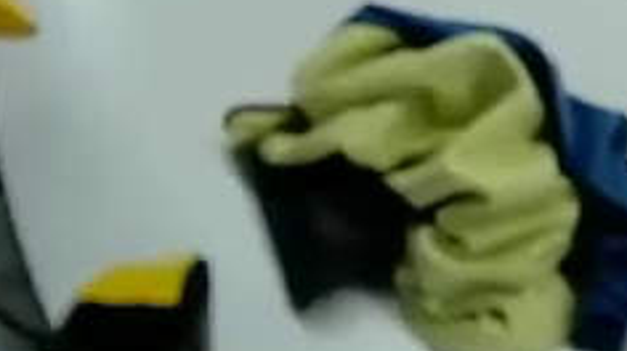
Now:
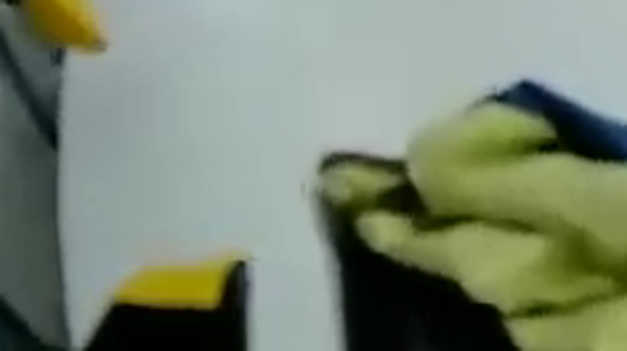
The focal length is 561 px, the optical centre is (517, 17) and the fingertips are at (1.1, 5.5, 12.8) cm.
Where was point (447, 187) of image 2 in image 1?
[321, 94]
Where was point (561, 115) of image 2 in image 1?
[402, 23]
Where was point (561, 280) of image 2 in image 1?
[421, 133]
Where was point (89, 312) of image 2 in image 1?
[60, 302]
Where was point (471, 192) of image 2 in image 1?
[339, 89]
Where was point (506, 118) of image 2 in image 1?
[357, 33]
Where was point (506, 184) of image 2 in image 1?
[363, 75]
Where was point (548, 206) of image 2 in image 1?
[396, 79]
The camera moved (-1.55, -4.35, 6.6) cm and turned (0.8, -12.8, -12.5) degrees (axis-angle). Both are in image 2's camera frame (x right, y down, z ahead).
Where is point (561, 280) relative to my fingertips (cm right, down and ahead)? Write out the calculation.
Match in image 1: (421, 133)
Lens distortion: too large to triangulate
Estimated depth ≈ 18.5 cm
Right of the camera ≈ 1.6 cm
Down from the camera ≈ 9.4 cm
From the fingertips = (right, down, depth) - fingertips = (1.6, 9.4, 18.5) - (1.1, 5.5, 12.8) = (0.5, 3.9, 5.7) cm
Between the fingers? no
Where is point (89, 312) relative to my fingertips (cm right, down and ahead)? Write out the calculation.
Match in image 1: (60, 302)
Lens distortion: too large to triangulate
Estimated depth ≈ 17.7 cm
Right of the camera ≈ -20.0 cm
Down from the camera ≈ 13.8 cm
From the fingertips = (right, down, depth) - fingertips = (-20.0, 13.8, 17.7) - (1.1, 5.5, 12.8) = (-21.1, 8.3, 4.9) cm
Between the fingers? no
